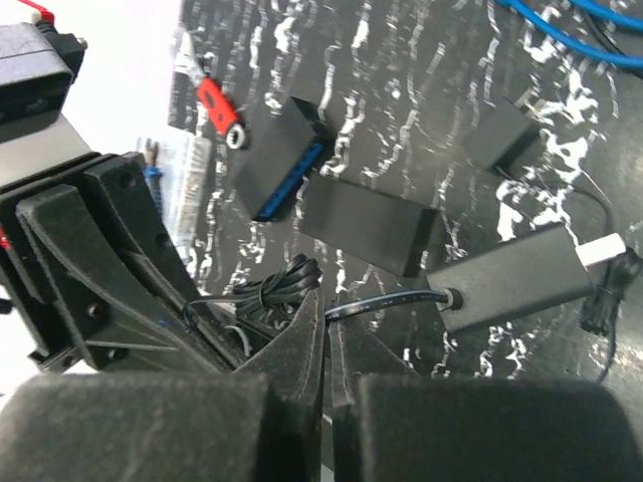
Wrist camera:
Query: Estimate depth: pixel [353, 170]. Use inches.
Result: 18.1 in
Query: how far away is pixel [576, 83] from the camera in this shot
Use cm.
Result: 31.7 cm
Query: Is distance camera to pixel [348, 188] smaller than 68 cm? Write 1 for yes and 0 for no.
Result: 1
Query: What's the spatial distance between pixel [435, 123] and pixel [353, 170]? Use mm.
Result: 101 mm
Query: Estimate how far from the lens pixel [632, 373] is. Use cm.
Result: 29.1 cm
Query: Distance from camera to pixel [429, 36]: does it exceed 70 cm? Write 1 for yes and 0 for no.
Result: 0
